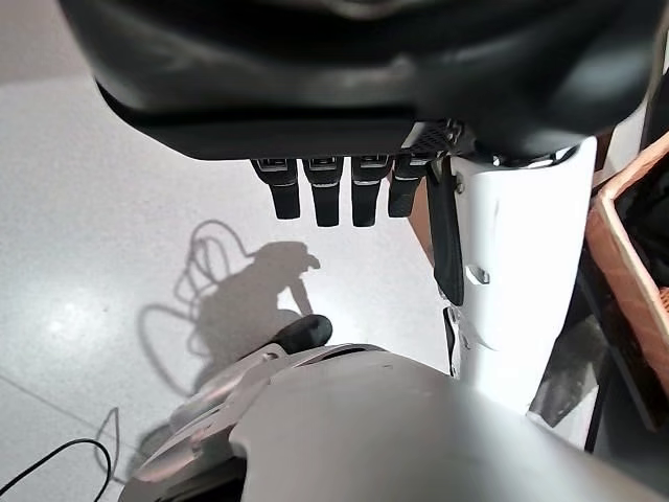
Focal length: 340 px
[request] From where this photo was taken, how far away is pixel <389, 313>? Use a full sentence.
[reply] The scene depth at pixel <389, 313> is 22.2 in.
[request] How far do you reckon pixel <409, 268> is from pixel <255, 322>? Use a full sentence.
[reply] distance from pixel <409, 268> to pixel <255, 322> is roughly 10.6 in
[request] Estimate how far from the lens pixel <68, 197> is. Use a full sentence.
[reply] The distance from the camera to pixel <68, 197> is 19.8 in.
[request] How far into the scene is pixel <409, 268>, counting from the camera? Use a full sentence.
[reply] Pixel <409, 268> appears at a camera distance of 23.0 in.
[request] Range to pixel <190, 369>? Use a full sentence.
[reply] Measured from the camera, pixel <190, 369> is 19.6 in away.
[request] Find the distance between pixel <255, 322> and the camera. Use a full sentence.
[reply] The camera is separated from pixel <255, 322> by 20.6 in.
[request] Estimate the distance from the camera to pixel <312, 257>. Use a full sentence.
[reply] Pixel <312, 257> sits 21.9 in from the camera.
